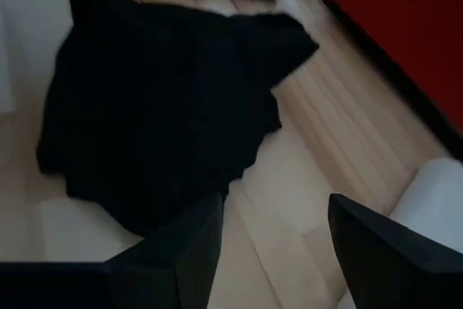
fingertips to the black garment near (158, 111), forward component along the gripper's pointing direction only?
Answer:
0.11m
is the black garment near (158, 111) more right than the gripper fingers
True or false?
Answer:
False
